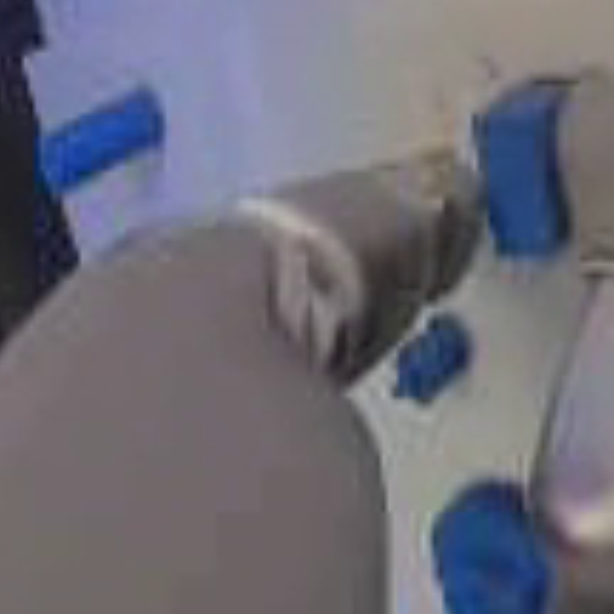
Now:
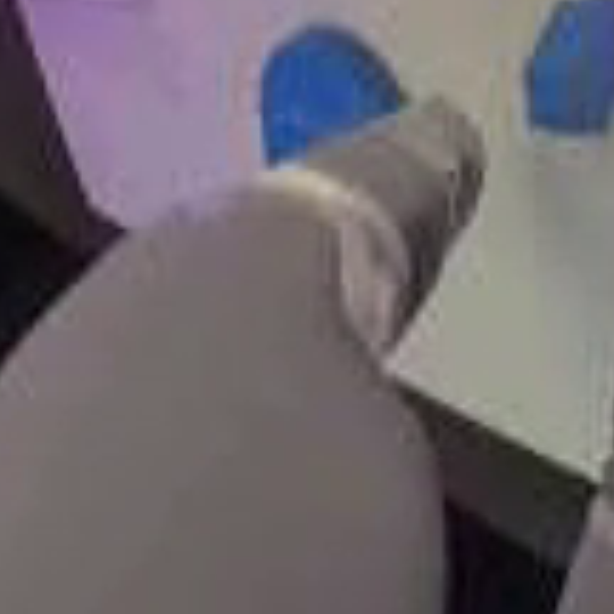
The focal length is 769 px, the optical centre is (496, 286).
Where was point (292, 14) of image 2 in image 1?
[463, 472]
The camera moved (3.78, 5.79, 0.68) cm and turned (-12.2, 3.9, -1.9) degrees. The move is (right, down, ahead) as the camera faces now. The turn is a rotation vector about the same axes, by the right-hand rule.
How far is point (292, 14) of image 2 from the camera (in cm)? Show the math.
Match in image 1: (463, 472)
Lens distortion: too large to triangulate
Depth ~ 20.8 cm
